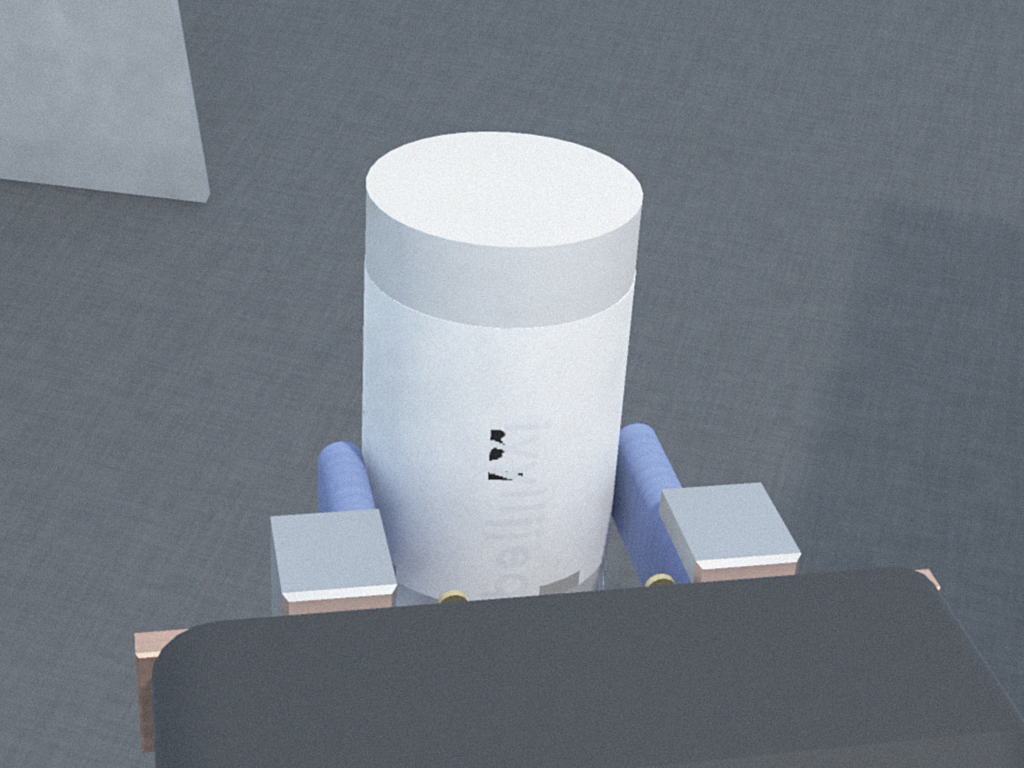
* **camera-to-bottle @ [496, 360] distance (centimetres):** 30
* **camera-to-point [718, 664] distance (centimetres):** 27
* **camera-to-point [145, 146] distance (centimetres):** 167
* **camera-to-point [556, 569] distance (centimetres):** 33
* **camera-to-point [549, 232] distance (centimetres):** 30
* **camera-to-point [405, 152] distance (centimetres):** 32
